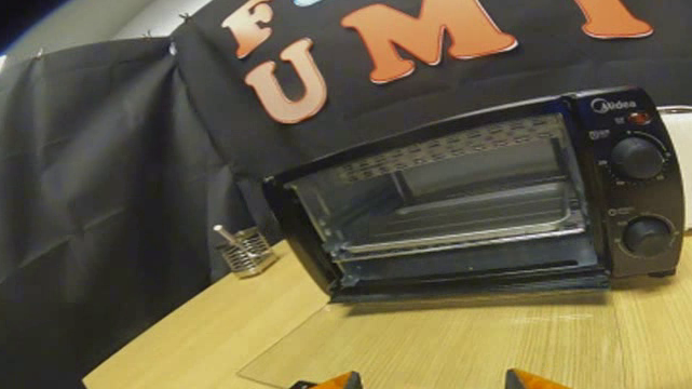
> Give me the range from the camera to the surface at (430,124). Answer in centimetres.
26.2 centimetres
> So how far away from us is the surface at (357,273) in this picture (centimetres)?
39.0 centimetres
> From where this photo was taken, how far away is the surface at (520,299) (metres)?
0.271 metres
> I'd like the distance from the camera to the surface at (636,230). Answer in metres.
0.176 metres
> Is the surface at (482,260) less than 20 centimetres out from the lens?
No
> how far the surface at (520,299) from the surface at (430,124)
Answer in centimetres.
19.5 centimetres
